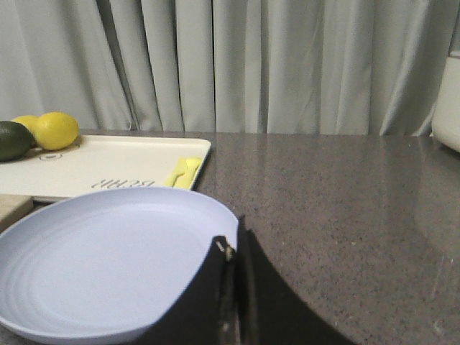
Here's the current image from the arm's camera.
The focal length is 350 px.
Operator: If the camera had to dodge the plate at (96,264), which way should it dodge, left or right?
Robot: right
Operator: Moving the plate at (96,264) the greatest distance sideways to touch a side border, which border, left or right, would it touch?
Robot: right
